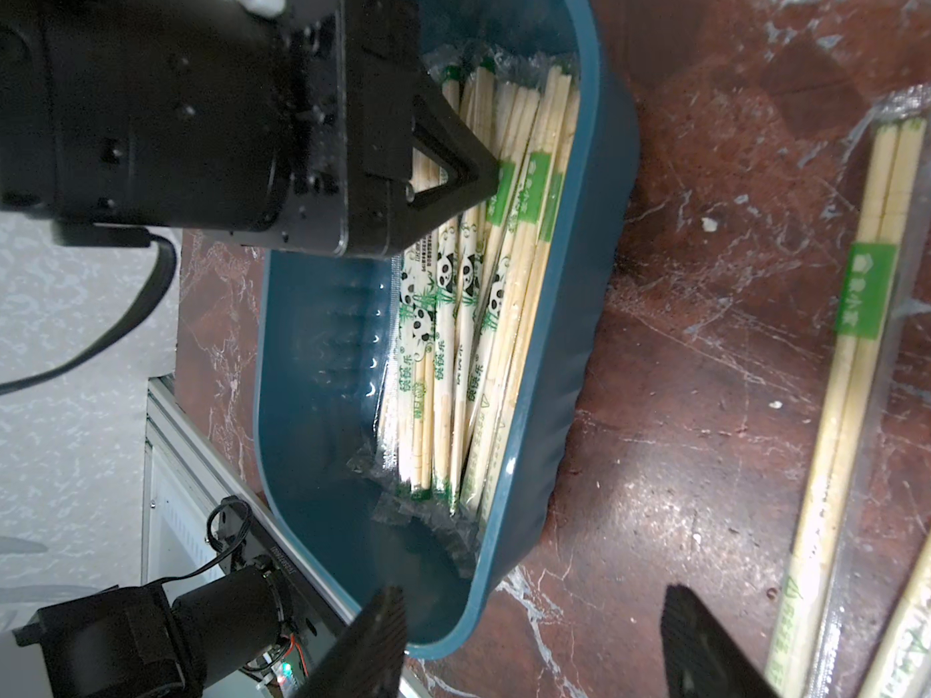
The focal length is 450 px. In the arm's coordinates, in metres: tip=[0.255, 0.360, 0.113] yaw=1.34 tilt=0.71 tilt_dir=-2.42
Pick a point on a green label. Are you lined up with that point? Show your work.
Green label: pixel (871, 259)
Spot straight below the gripper: (682, 467)
Gap right in the image ≈ 0.056 m
Gap up in the image ≈ 0.073 m
Image right, in the arm's axes = (cos(yaw), sin(yaw)) = (cos(1.34), sin(1.34)) = (0.229, 0.973)
Image up, in the arm's axes = (-sin(yaw), cos(yaw)) = (-0.973, 0.229)
Move = gap right × image right + gap up × image up = 0.056 × (0.229, 0.973) + 0.073 × (-0.973, 0.229) = (-0.058, 0.071) m
Goal = tip + move = (0.255, 0.360) + (-0.058, 0.071) = (0.197, 0.431) m
Length of the move = √((-0.058)² + 0.071²) = 0.092 m
Lined up (within 0.02 m)? 0.092 ≥ 0.02, so no
